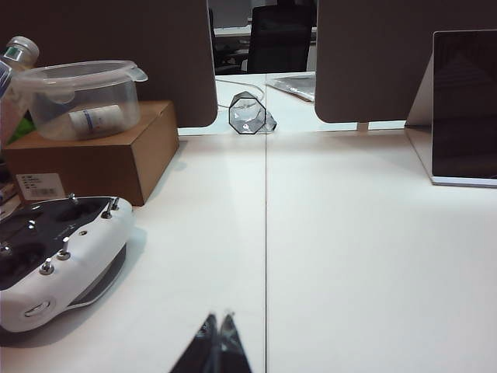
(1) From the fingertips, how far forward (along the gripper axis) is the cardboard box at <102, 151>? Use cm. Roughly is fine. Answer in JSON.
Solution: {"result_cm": 35}
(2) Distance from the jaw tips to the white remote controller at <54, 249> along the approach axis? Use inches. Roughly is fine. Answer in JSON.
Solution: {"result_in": 7}
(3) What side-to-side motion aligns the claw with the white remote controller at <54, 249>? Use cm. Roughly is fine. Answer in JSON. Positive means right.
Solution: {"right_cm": -17}
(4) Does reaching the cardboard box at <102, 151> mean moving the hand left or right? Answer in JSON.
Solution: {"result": "left"}
